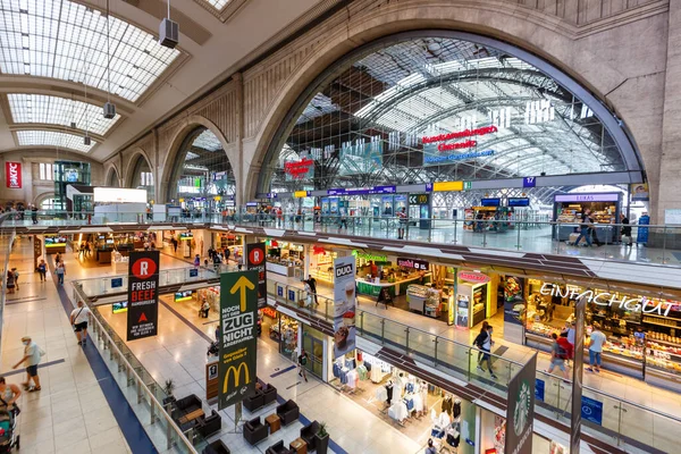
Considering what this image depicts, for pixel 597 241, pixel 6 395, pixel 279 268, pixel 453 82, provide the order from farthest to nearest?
pixel 279 268
pixel 453 82
pixel 597 241
pixel 6 395

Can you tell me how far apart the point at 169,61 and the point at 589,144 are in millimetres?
28637

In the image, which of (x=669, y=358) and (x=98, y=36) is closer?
(x=669, y=358)

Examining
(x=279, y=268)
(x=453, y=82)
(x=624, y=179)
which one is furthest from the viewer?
(x=279, y=268)

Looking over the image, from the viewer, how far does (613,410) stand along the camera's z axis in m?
5.98

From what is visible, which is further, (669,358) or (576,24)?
(576,24)

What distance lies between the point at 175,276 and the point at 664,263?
63.5 feet

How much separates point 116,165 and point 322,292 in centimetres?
5801

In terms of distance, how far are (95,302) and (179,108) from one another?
2452cm

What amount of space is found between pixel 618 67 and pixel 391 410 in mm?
13526

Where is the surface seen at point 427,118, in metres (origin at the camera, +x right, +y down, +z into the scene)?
(4.63, -5.77, 16.67)

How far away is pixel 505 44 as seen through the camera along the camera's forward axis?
13.1m

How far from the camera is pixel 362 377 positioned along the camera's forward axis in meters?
13.3

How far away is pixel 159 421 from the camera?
5.57 m

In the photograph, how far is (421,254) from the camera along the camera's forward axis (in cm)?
1044

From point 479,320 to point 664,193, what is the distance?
6.98 m

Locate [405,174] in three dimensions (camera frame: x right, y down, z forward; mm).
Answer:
(3692, -2985, 17703)

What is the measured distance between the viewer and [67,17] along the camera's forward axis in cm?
2116

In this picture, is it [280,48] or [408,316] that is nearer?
[408,316]

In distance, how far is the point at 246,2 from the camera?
17547mm

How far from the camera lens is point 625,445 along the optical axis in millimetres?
5805

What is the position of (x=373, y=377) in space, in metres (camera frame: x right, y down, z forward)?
(1.42, 6.39, 13.30)

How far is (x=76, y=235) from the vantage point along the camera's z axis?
36.1m
